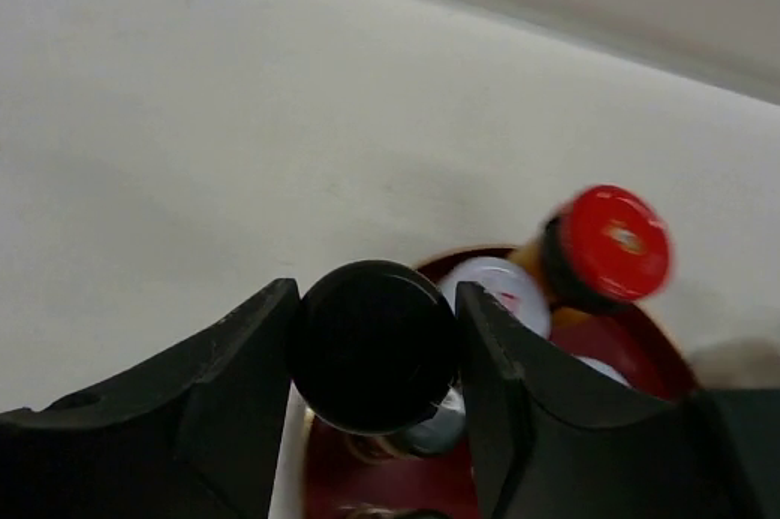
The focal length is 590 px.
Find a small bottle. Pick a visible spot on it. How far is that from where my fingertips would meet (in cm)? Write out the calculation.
Where the fingertips would meet: pixel (376, 294), depth ≈ 14.9 cm
Small bottle: pixel (601, 255), depth ≈ 29.8 cm
Forward = object depth − fingertip depth = 29.8 − 14.9 = 14.9 cm
Right of the fingertips ≈ 11.0 cm
Down from the fingertips ≈ -0.4 cm
Straight-line distance = √(forward² + right² + down²) = √(14.9² + 11.0² + (-0.4)²) = 18.5 cm
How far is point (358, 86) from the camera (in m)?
0.466
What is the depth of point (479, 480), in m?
0.114
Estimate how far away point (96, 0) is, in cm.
42.4
